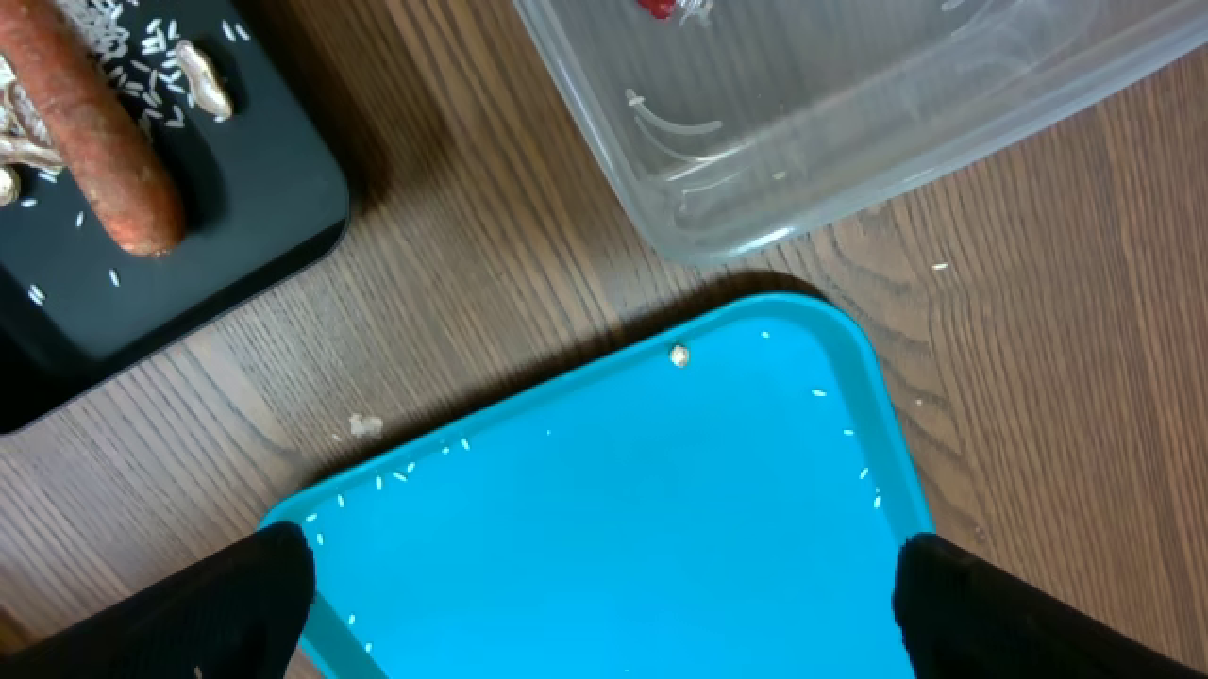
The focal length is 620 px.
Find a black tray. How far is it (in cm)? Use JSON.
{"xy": [225, 246], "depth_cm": 24.8}
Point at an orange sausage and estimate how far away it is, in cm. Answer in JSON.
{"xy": [104, 140], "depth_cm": 21.3}
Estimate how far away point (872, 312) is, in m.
0.271
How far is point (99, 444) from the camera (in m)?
0.277
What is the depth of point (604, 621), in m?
0.316
